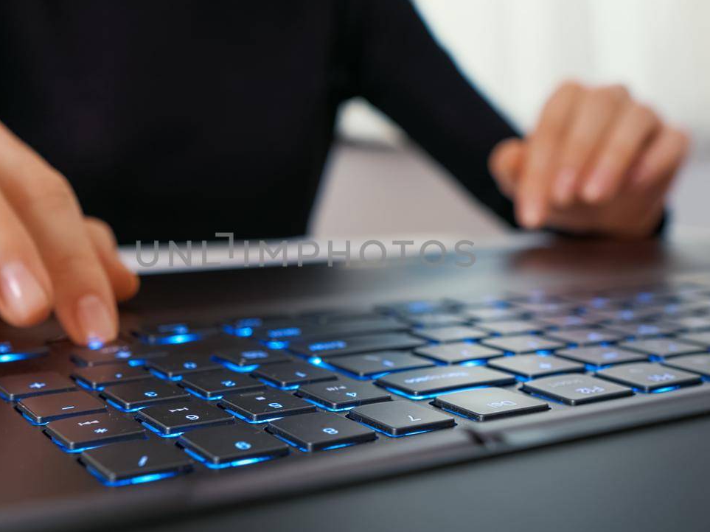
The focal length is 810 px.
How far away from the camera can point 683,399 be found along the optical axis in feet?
0.68

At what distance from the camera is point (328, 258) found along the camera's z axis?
0.58m

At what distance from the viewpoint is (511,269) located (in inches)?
20.9

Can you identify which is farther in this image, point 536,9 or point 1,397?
point 536,9

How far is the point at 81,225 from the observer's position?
360 millimetres

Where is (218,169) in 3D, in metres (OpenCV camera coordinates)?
(-0.15, -0.11, 0.91)

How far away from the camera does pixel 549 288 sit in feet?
1.49

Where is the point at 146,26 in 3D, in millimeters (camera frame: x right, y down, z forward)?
(-231, -265, 882)

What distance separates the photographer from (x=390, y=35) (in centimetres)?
104

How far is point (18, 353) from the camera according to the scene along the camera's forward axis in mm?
272

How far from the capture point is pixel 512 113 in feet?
5.25

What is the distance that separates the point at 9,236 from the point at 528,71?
1.43 meters

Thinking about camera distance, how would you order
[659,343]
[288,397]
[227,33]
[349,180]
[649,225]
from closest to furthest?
1. [288,397]
2. [659,343]
3. [649,225]
4. [227,33]
5. [349,180]

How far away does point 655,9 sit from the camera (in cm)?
179

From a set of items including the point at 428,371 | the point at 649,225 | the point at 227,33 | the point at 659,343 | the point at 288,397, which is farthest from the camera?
the point at 227,33

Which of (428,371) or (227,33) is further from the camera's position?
(227,33)

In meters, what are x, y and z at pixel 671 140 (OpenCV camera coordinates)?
(0.29, -0.12, 0.76)

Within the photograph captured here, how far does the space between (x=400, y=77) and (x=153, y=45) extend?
1.02 feet

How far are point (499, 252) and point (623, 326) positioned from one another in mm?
285

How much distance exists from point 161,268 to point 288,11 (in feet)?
1.75

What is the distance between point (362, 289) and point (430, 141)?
602 mm

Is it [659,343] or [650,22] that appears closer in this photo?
[659,343]

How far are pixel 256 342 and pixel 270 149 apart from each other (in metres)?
0.67
